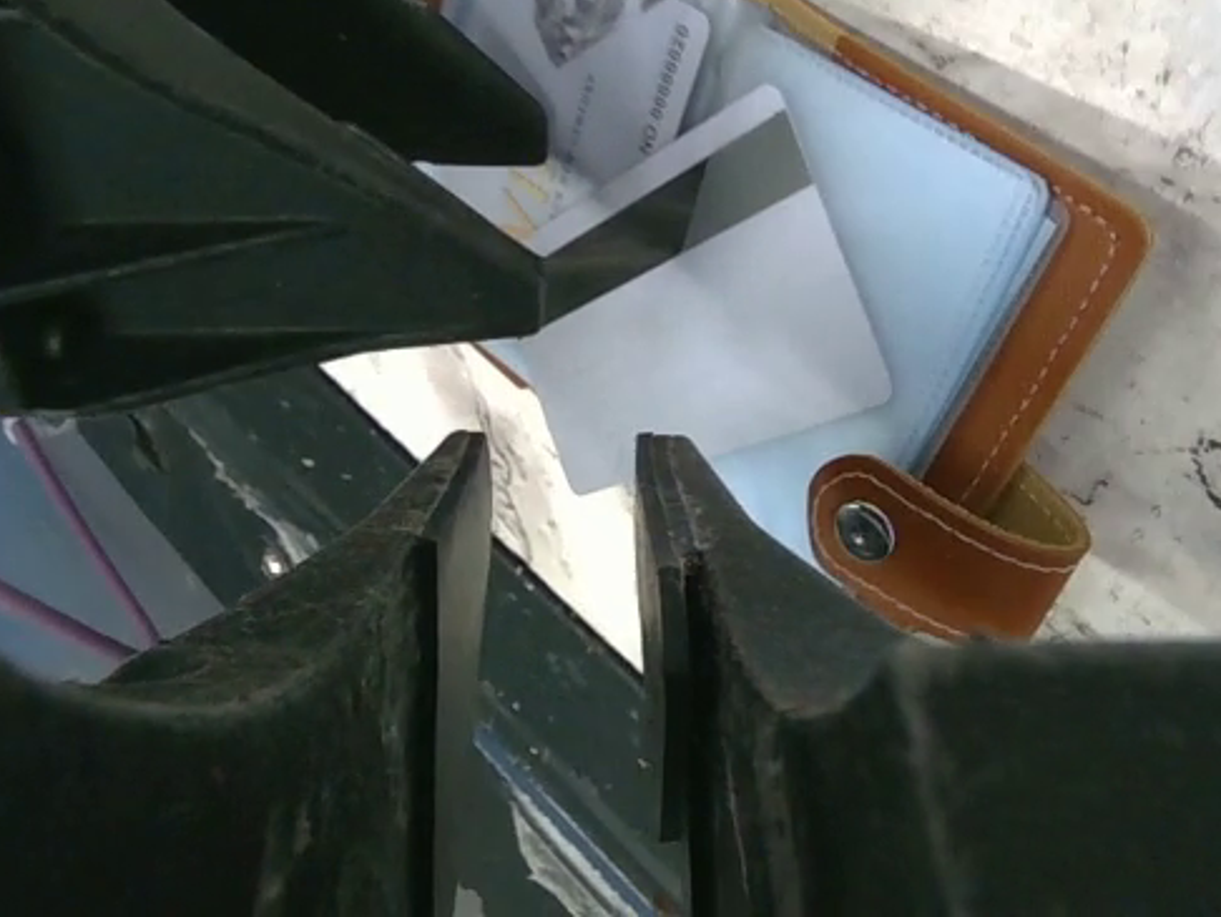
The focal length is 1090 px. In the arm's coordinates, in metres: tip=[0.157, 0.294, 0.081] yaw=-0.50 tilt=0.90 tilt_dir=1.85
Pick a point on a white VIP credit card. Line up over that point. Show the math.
White VIP credit card: at (589, 36)
Where the gripper would land: (795, 354)
Error right in the image ≈ -0.045 m
Error up in the image ≈ 0.054 m
Image right, in the arm's axes = (cos(yaw), sin(yaw)) = (cos(-0.50), sin(-0.50)) = (0.878, -0.479)
Image up, in the arm's axes = (-sin(yaw), cos(yaw)) = (0.479, 0.878)
Move = error right * image right + error up * image up = -0.045 * (0.878, -0.479) + 0.054 * (0.479, 0.878) = (-0.014, 0.069) m
New position = tip + move = (0.157, 0.294) + (-0.014, 0.069) = (0.143, 0.363) m
Length of the move = sqrt((-0.014)^2 + 0.069^2) = 0.070 m
Lined up before moving (within 0.02 m)? 0.070 >= 0.02, so no
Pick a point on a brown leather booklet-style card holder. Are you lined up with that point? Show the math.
Brown leather booklet-style card holder: at (950, 546)
Where the gripper would land: (795, 354)
Error right in the image ≈ 0.040 m
Error up in the image ≈ -0.016 m
Image right, in the arm's axes = (cos(yaw), sin(yaw)) = (cos(-0.50), sin(-0.50)) = (0.878, -0.479)
Image up, in the arm's axes = (-sin(yaw), cos(yaw)) = (0.479, 0.878)
Move = error right * image right + error up * image up = 0.040 * (0.878, -0.479) + (-0.016) * (0.479, 0.878) = (0.027, -0.033) m
New position = tip + move = (0.157, 0.294) + (0.027, -0.033) = (0.184, 0.261) m
Length of the move = sqrt(0.027^2 + (-0.033)^2) = 0.043 m
Lined up (within 0.02 m)? 0.043 >= 0.02, so no
